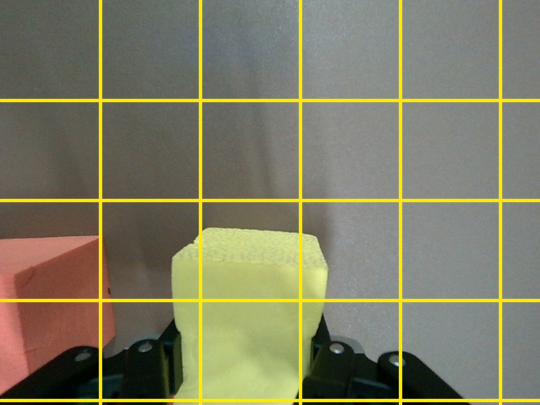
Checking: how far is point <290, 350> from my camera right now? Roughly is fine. 122 mm
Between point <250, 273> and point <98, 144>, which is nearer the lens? point <250, 273>
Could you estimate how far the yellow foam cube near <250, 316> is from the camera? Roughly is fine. 120 mm
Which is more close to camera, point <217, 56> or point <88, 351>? point <88, 351>
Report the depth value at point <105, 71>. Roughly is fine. 166 mm
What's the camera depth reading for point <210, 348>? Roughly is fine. 123 mm
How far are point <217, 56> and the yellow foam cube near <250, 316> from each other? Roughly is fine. 126 mm
